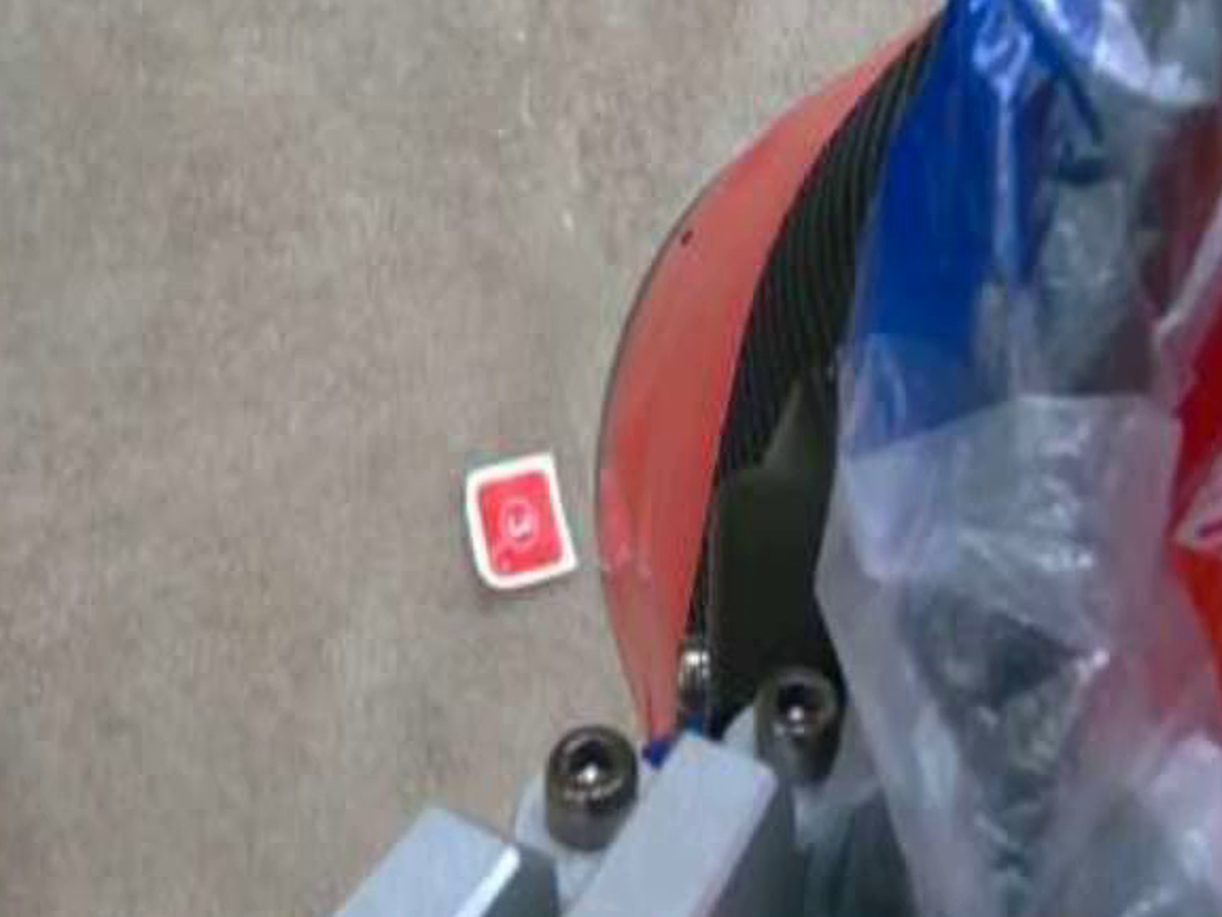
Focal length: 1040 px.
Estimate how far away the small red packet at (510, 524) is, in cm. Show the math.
Physical size ≈ 4.9 cm
Edge pixels: (468, 534), (565, 513)
Size in the image = √((565 - 468)² + (534 - 513)²) = 99 px
Depth = focal length · physical size / size in the image = 1040 · 4.9 / 99 = 51.5 cm
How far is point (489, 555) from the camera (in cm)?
51.3
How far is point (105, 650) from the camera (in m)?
0.44
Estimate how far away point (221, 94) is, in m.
0.52
